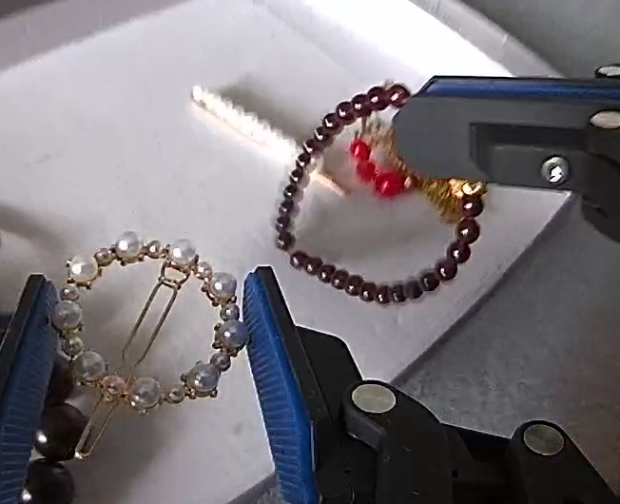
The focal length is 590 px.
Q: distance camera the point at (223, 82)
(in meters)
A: ~0.221m
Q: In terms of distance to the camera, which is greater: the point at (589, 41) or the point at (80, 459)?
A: the point at (589, 41)
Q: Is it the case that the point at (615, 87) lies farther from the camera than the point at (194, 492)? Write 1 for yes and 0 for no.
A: 0
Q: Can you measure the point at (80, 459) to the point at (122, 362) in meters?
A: ~0.029m
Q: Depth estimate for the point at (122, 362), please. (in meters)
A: ~0.148m
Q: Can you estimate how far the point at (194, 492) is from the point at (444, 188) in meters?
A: ~0.128m
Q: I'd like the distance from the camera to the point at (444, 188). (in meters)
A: ~0.203m
